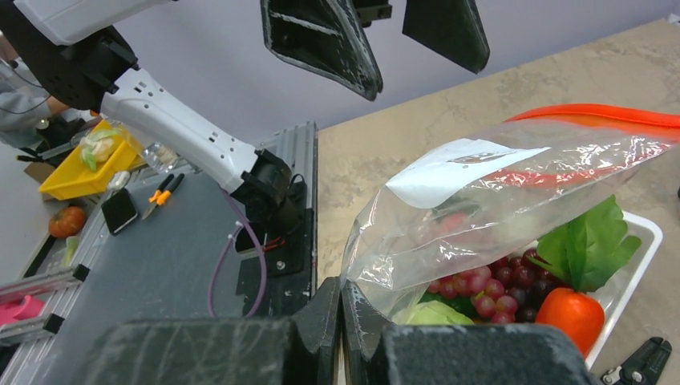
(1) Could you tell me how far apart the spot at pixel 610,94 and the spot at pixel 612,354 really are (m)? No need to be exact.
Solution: Roughly 0.43 meters.
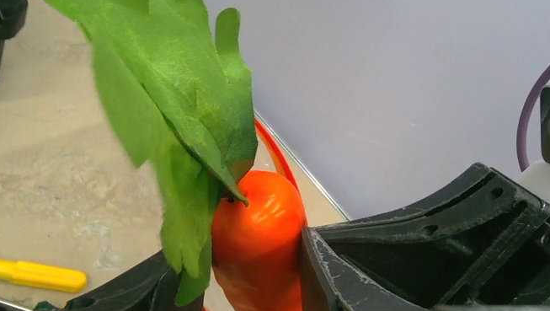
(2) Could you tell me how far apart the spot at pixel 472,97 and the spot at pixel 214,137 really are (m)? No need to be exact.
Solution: Roughly 0.51 meters.
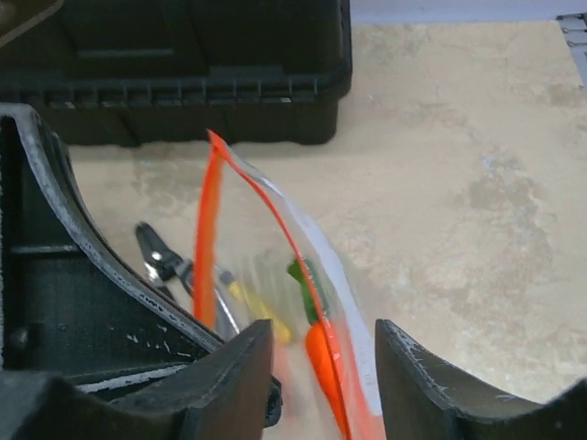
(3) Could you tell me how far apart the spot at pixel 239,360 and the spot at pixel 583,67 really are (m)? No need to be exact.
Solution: Roughly 0.69 meters.
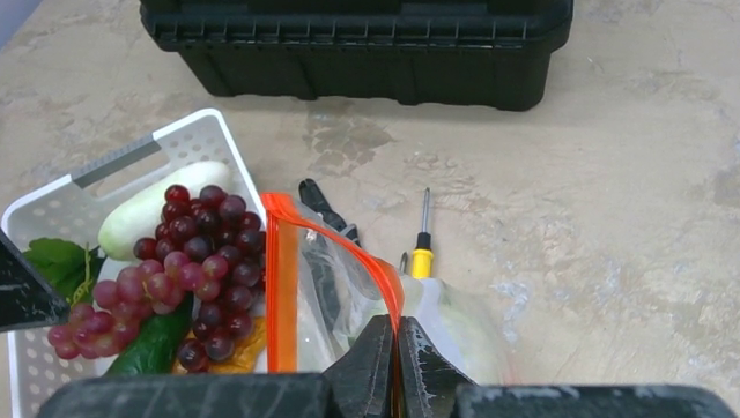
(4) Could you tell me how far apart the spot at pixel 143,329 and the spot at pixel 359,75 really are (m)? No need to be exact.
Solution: Roughly 0.31 meters.
